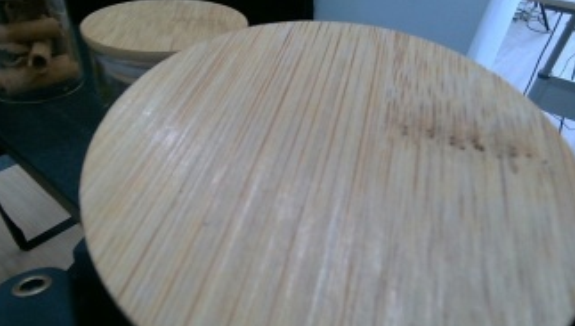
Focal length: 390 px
* **the surface at [186, 138] camera depth:** 80 mm
* **farther from camera (the surface at [461, 266] vs the surface at [565, 88]):** The surface at [565, 88]
* **distance the surface at [565, 88] to the surface at [282, 116]:** 1664 mm
* **the surface at [226, 130] depth estimate:** 82 mm
* **3D distance between the surface at [461, 266] and the surface at [175, 244]:** 46 mm
* **the surface at [282, 116]/the surface at [175, 244] farther from lens:** The surface at [282, 116]
* **depth of the surface at [348, 184]:** 73 mm
